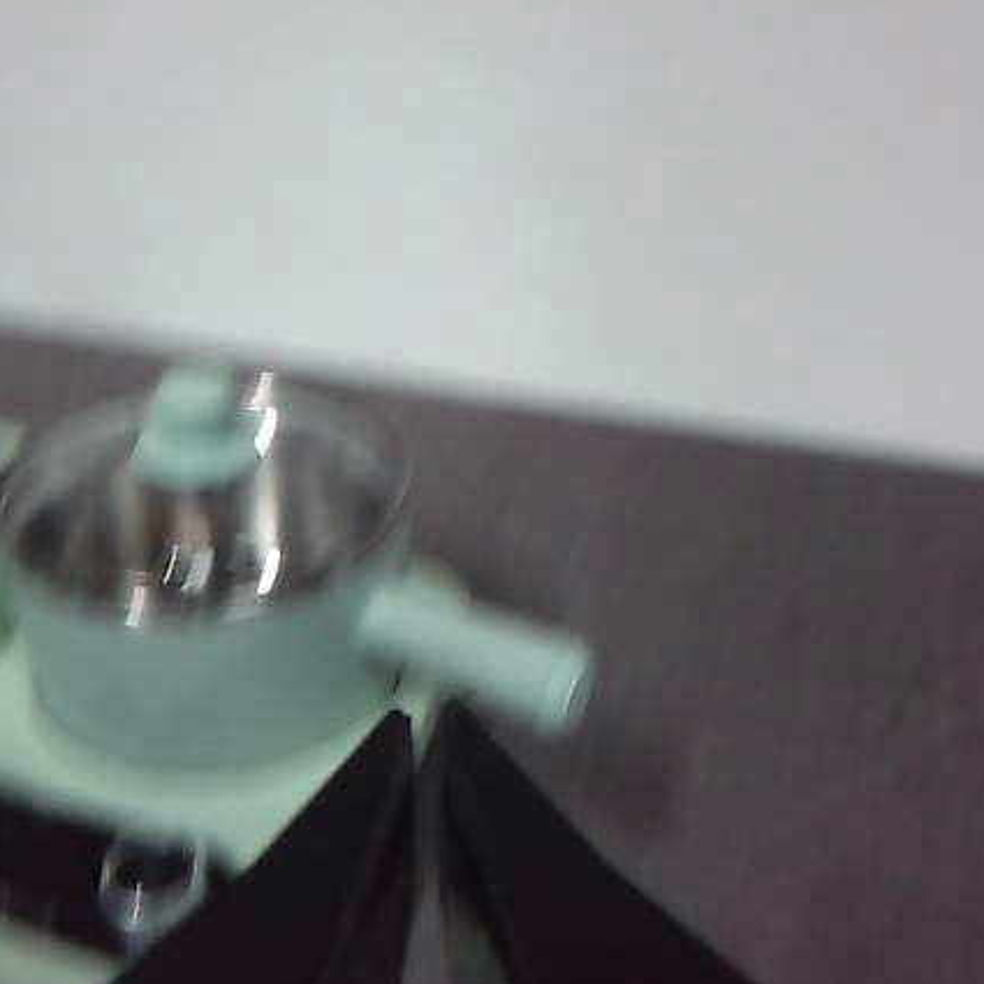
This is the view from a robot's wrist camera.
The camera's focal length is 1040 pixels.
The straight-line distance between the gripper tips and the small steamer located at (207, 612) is 231 mm.
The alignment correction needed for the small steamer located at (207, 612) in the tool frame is 71 mm to the left and 89 mm down.
